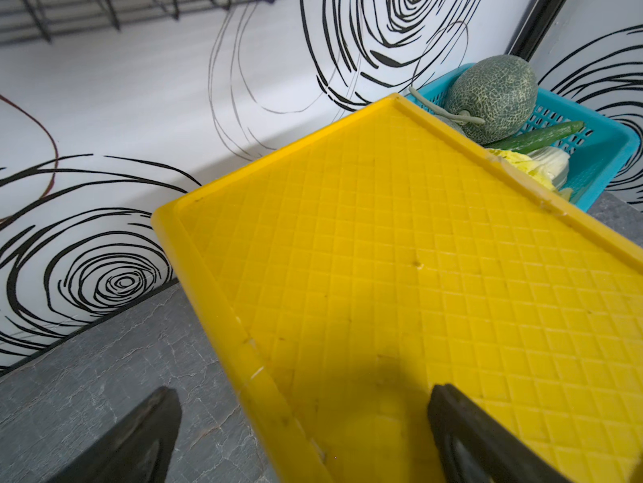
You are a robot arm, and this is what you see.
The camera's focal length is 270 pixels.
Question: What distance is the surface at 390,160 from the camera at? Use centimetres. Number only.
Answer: 16.8

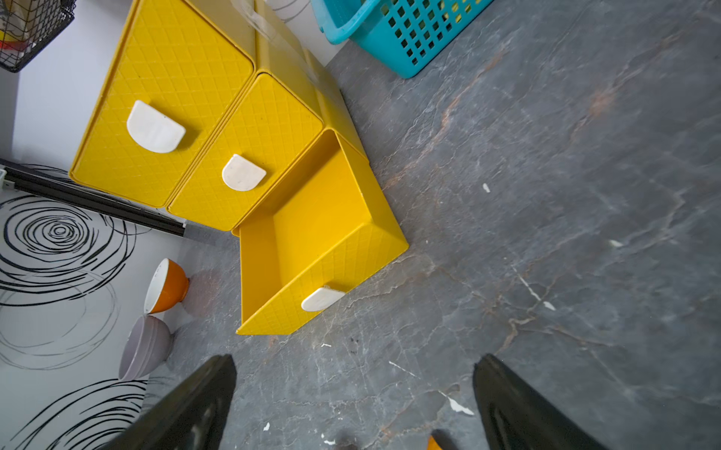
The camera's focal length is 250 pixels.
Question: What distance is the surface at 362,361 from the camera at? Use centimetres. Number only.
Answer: 22.7

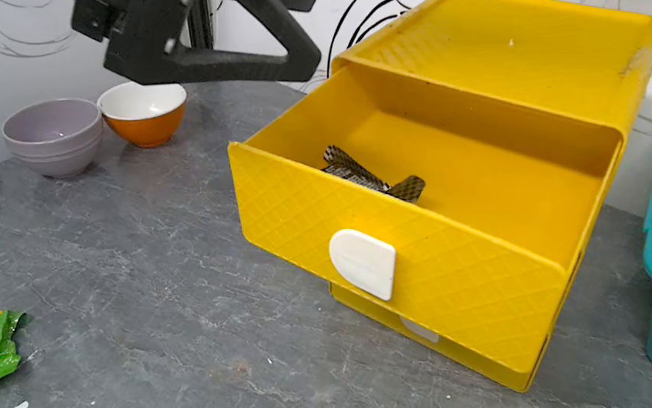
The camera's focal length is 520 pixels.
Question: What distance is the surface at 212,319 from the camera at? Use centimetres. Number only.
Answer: 47.2

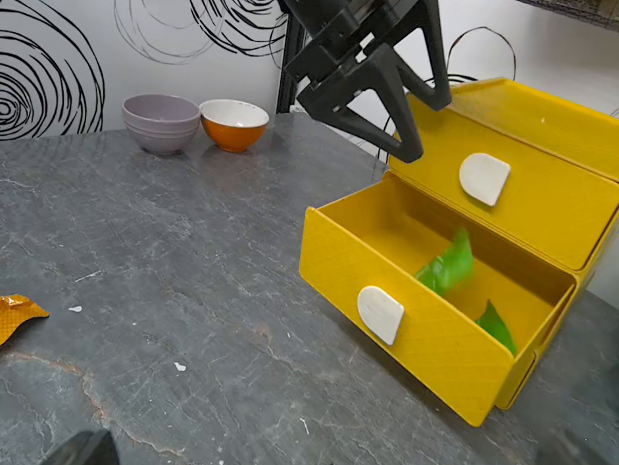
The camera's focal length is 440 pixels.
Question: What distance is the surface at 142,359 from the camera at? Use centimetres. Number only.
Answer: 39.1

